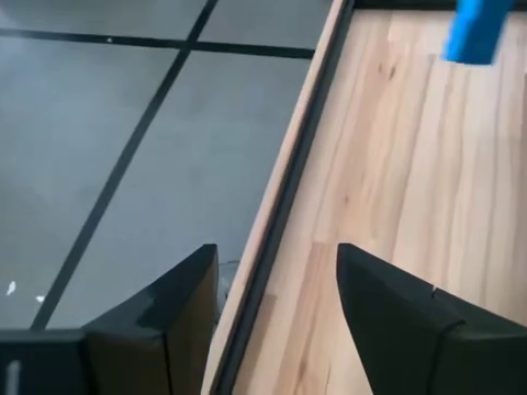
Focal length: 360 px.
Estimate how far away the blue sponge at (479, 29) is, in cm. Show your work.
Real size ~ 3.0 cm
Opposite edges: (454, 22), (499, 36)
Apparent size = sqrt((499 - 454)**2 + (36 - 22)**2) = 47 px
Distance = focal length * real size / apparent size = 360 * 3.0 / 47 = 23.0 cm
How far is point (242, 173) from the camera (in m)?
1.52
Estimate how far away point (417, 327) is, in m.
0.06
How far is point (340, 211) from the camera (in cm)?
44.7
